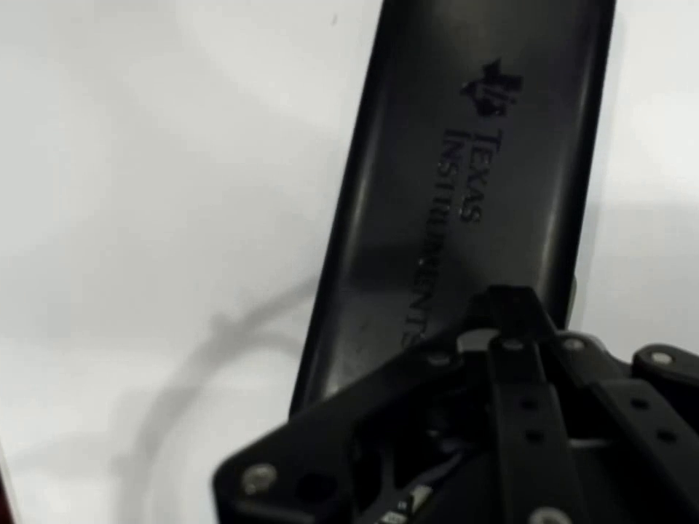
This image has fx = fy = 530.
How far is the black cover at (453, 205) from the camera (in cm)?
17.1
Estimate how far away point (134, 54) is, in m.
0.21
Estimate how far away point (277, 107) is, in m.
0.20
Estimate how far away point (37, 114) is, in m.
0.21
